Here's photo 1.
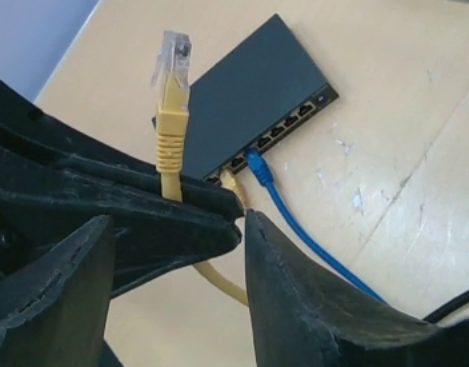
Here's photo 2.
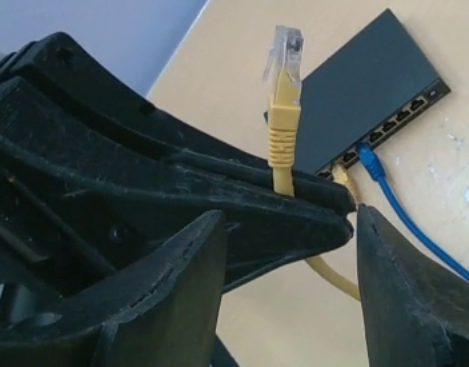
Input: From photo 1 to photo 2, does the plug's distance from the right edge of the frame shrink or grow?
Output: Shrink
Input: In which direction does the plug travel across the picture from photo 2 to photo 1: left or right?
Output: Left
